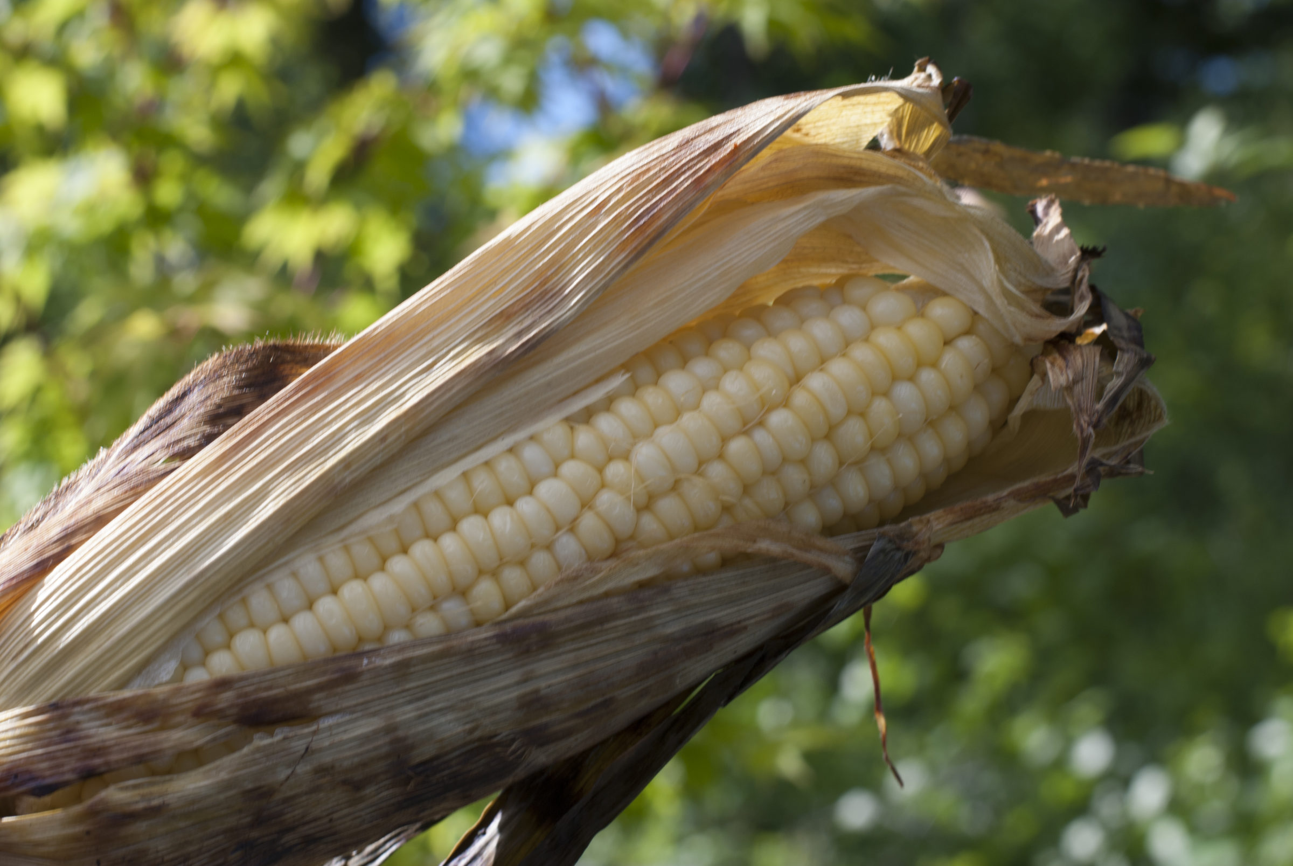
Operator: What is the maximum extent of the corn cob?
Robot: 6.6 inches.
